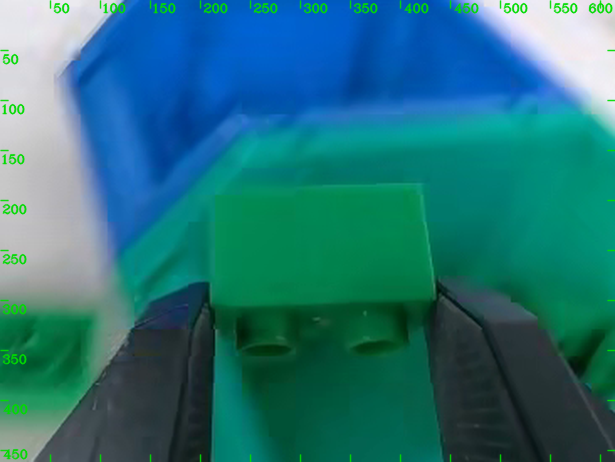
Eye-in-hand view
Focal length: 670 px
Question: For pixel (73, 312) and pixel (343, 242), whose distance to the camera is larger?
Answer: The farther one is pixel (73, 312).

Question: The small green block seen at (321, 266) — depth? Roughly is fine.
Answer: About 9cm.

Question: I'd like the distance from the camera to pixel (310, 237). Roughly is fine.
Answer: About 10cm.

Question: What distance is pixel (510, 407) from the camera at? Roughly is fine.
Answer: The camera is 6cm from pixel (510, 407).

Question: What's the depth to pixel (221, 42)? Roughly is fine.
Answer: Estimated at 29cm.

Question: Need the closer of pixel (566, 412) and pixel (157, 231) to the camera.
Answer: Pixel (566, 412) is in front.

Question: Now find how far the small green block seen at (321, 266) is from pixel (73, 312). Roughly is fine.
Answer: Looks like 13cm.

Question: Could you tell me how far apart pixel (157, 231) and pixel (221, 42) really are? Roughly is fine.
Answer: About 12cm.

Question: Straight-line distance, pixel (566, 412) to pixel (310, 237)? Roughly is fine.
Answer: roughly 4cm

